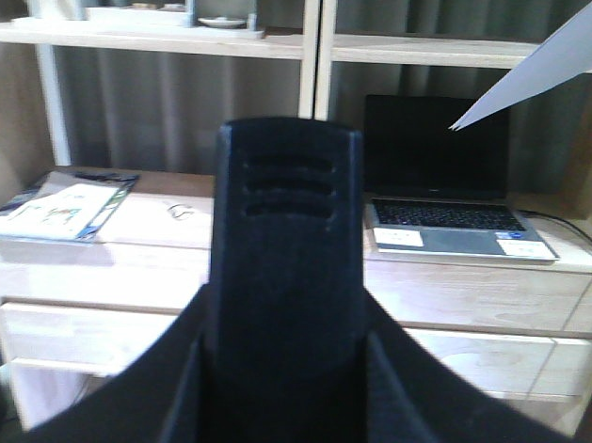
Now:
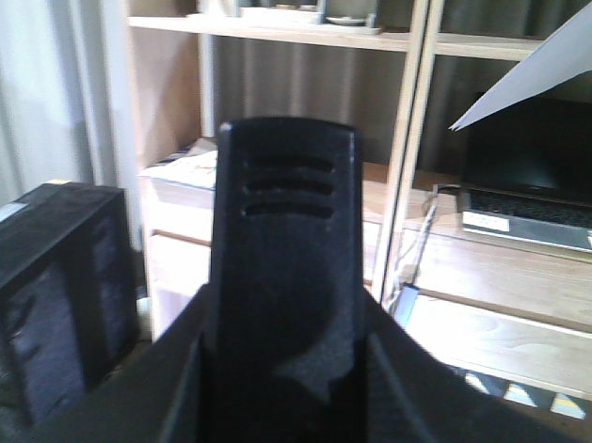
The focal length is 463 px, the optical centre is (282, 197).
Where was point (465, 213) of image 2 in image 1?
[376, 230]
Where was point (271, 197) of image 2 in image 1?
moved
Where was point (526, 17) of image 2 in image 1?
[406, 16]
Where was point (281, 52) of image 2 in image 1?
[146, 63]
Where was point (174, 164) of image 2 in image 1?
[20, 210]
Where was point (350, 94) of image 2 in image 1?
[233, 104]
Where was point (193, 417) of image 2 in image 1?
on the gripper
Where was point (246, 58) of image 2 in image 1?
[101, 72]
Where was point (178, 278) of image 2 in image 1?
[46, 352]
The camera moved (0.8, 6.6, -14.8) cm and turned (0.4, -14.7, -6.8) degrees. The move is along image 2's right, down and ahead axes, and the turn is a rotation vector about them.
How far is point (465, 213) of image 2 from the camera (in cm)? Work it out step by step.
In image 1: (376, 230)
Lens distortion: small
With the camera's turn undone = (376, 230) rotated by (-0.4, 14.7, 6.8) degrees = (504, 256)
Disparity in y = 256 - 213 = 43 px
Pixels from centre = 256 - 197 = 59 px
Depth = (focal length · move down - pixels from centre · move ahead) / disparity = (463 · 6.6 - 59 · (-14.8)) / 43 = (3055.8 - (-873.2)) / 43 = 3929 / 43 = 91.4 cm
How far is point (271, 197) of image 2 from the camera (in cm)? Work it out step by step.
In image 1: it moved, so can't triangulate
Depth ≈ 10.4 cm
